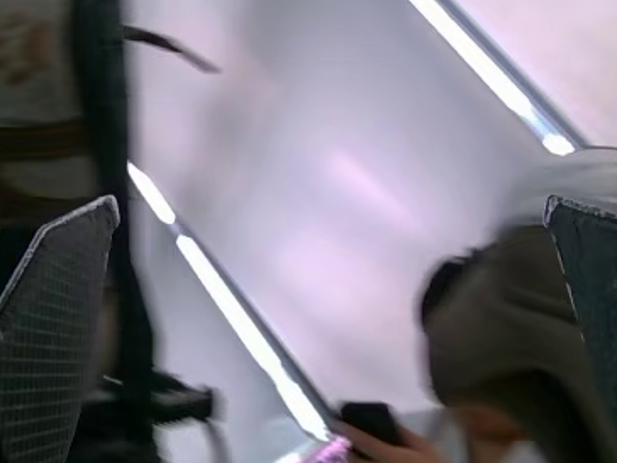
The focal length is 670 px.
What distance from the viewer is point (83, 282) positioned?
95 millimetres

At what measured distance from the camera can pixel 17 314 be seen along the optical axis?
71 mm

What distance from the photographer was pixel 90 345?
9.8 centimetres

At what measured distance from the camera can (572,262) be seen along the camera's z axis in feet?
0.341

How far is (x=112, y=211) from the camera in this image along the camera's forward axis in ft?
0.368

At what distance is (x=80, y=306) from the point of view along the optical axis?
93 mm

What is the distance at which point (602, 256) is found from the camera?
9.3 cm

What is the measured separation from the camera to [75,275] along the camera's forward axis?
9.1 cm
